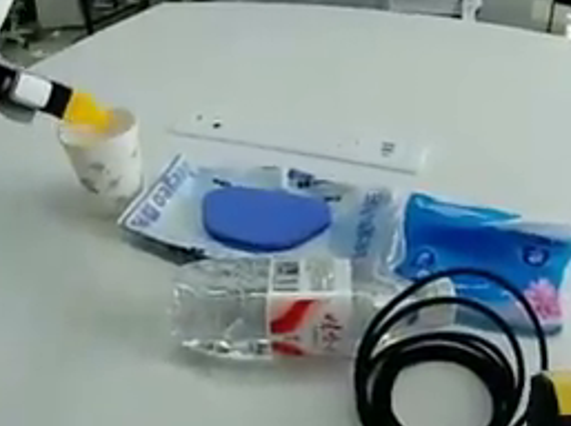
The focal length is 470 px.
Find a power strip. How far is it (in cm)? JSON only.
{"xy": [392, 154], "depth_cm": 48.7}
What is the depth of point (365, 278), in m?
0.274
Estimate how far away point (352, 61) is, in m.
0.728
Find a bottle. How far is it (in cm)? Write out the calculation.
Position in the image: (238, 307)
Edges: (284, 258), (284, 356)
Size in pixels = 356 − 258 = 98 px
Physical size ≈ 6.1 cm
Depth = focal length × physical size / size in pixels = 470 × 6.1 / 98 = 29.3 cm
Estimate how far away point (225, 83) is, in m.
0.686
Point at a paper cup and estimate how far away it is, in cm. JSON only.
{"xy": [105, 158], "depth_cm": 40.8}
